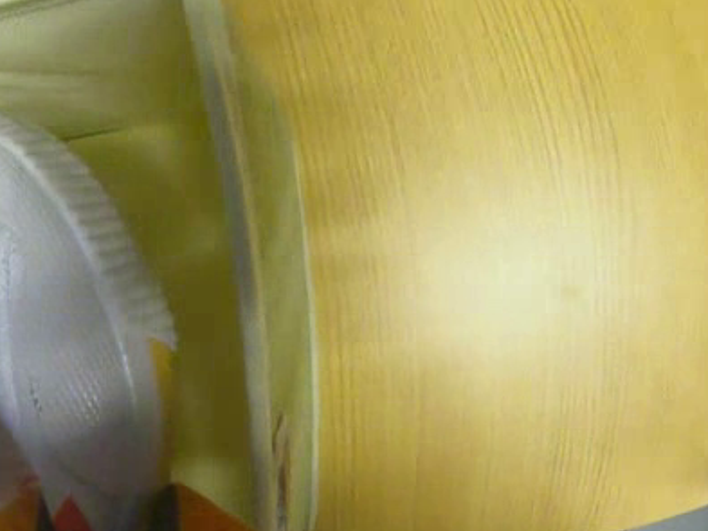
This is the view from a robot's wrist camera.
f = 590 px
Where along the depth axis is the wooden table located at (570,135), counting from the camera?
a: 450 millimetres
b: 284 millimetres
b

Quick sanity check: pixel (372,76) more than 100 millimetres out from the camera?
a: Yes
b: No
a

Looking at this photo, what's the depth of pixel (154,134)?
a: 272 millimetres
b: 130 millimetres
a

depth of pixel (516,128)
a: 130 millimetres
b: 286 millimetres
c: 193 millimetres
b

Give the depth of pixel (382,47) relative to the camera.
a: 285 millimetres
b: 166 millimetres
a

